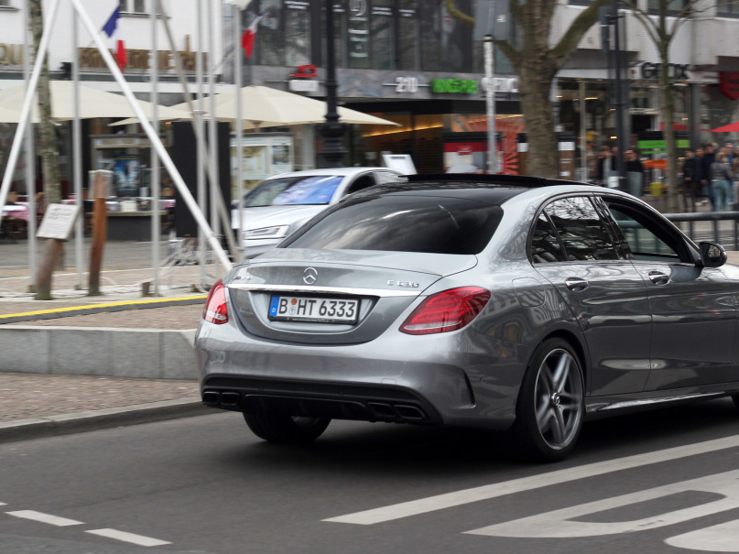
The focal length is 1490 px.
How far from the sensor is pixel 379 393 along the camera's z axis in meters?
7.06

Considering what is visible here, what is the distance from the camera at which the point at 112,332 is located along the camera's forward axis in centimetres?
1095

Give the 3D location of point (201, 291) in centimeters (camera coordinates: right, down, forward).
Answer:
(-161, 14, 1443)

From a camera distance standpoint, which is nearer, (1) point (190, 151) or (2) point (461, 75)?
(1) point (190, 151)

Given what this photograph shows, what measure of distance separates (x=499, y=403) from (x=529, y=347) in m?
0.34

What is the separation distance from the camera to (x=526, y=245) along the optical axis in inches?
302

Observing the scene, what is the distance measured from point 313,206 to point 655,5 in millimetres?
31886

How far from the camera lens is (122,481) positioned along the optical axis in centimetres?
754

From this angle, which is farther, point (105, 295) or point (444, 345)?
point (105, 295)

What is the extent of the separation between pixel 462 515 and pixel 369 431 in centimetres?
249

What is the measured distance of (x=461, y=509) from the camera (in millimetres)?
6617

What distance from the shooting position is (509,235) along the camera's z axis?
7623 mm

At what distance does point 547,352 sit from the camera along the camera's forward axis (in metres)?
7.50

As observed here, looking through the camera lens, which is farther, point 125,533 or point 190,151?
point 190,151

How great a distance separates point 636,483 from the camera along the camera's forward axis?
23.4 ft

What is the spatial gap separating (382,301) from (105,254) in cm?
2283

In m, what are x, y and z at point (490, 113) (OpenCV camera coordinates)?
(1.45, -1.96, 17.83)

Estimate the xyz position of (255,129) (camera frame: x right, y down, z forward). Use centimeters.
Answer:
(-259, -337, 3425)

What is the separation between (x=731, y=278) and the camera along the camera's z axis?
356 inches

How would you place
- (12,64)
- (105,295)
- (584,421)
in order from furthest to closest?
(12,64) > (105,295) > (584,421)

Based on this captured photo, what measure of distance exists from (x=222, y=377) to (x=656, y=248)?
9.12ft

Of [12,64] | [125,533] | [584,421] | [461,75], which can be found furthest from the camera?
[461,75]

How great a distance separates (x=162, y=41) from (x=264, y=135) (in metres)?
4.83
